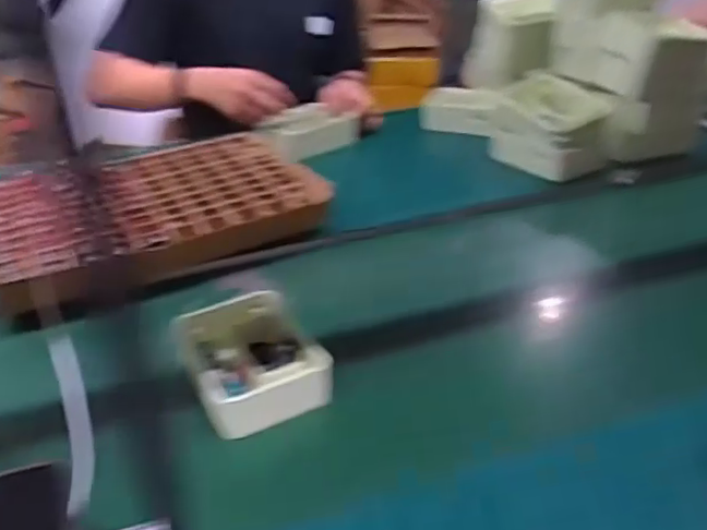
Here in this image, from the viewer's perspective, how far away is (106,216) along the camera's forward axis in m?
0.833

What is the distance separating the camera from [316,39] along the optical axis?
1312mm

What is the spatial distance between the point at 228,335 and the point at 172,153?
44.9cm

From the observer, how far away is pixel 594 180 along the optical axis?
103.5 cm

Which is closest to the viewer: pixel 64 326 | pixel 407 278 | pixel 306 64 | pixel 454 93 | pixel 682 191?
pixel 64 326

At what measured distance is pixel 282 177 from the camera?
0.928 m

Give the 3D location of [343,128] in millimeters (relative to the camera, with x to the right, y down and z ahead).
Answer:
(-18, -231, 1147)

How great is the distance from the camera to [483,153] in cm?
110.0

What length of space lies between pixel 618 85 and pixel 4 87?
1.864 meters

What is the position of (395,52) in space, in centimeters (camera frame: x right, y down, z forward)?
(14.1, -71.6, 229.8)

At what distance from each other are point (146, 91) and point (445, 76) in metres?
1.376

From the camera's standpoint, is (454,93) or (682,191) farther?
(454,93)

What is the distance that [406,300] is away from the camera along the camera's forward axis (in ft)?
2.858

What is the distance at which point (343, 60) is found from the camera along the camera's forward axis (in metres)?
1.362

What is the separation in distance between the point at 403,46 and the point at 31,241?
1.758 m

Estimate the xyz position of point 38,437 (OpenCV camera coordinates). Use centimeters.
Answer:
(-24.5, 13.5, 52.1)

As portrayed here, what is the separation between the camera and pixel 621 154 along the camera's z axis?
101.2 cm

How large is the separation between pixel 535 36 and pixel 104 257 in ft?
2.615

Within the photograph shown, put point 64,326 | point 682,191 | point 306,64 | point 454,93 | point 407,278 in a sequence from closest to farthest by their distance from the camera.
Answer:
point 64,326
point 407,278
point 682,191
point 454,93
point 306,64

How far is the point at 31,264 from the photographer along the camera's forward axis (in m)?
0.754

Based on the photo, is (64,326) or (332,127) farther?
(332,127)

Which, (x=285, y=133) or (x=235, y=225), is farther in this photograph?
(x=285, y=133)

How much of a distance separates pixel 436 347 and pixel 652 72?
0.526 m
